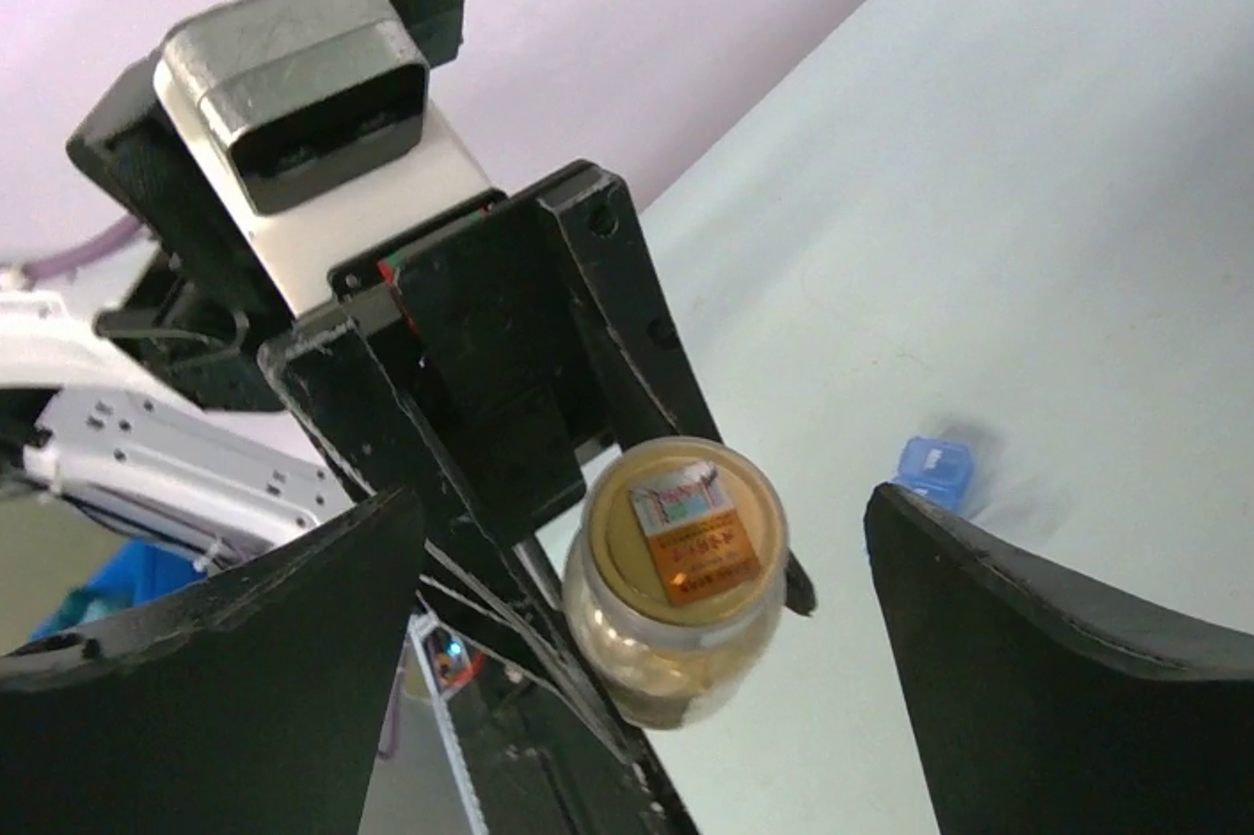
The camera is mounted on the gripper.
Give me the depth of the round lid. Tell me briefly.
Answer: Roughly 0.146m from the viewpoint.
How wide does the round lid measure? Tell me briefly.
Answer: 0.038m or so.
